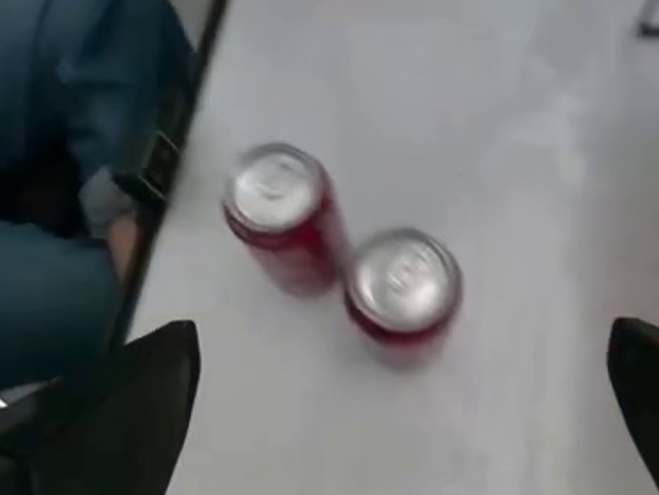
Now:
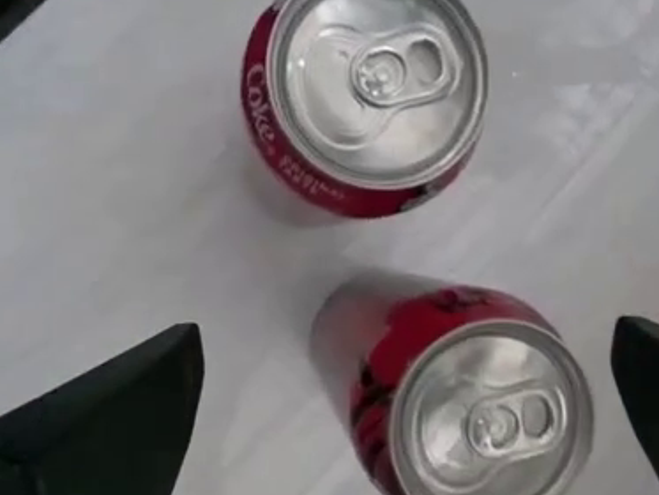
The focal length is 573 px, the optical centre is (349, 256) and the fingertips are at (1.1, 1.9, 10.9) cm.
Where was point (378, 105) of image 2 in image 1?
[281, 196]
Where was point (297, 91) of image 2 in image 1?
[248, 213]
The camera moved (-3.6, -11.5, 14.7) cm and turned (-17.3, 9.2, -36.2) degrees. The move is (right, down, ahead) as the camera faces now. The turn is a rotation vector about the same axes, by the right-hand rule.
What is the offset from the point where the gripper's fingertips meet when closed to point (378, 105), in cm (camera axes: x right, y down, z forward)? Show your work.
Same point in image 1: (281, 196)
Lens distortion: small
Corrected for the turn = (281, 196) rotated by (17.3, -9.2, 36.2) degrees = (293, -47)
Disparity in y = -47 - 105 = -152 px
Pixels from centre = -47 - 256 = -303 px
Depth = (focal length × move down - pixels from centre × move ahead) / disparity = (573 × (-11.5) - (-303) × 14.7) / (-152) = (-6589.5 - (-4454.1)) / (-152) = -2135.4 / (-152) = 14.0 cm
Right of the camera = (x - centre x) × depth / focal length = (378 - 349) × 14.0 / 573 = 0.7 cm
Down from the camera = (y - centre y) × depth / focal length = (105 - 256) × 14.0 / 573 = -3.7 cm
From the fingertips = (right, down, depth) - fingertips = (0.7, -3.7, 14.0) - (1.1, 1.9, 10.9) = (-0.4, -5.6, 3.1) cm
Would the fingertips close on that exact spot? no
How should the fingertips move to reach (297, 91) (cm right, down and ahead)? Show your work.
Same point in image 1: (248, 213)
Lens distortion: small
Corrected for the turn = (248, 213) rotated by (17.3, -9.2, 36.2) degrees = (251, -55)
Disparity in y = -55 - 91 = -146 px
Pixels from centre = -55 - 256 = -311 px
Depth = (focal length × move down - pixels from centre × move ahead) / disparity = (573 × (-11.5) - (-311) × 14.7) / (-146) = (-6589.5 - (-4571.7)) / (-146) = -2017.8 / (-146) = 13.8 cm
Right of the camera = (x - centre x) × depth / focal length = (297 - 349) × 13.8 / 573 = -1.3 cm
Down from the camera = (y - centre y) × depth / focal length = (91 - 256) × 13.8 / 573 = -4.0 cm
From the fingertips = (right, down, depth) - fingertips = (-1.3, -4.0, 13.8) - (1.1, 1.9, 10.9) = (-2.4, -5.9, 2.9) cm
Would the fingertips close on that exact spot? no
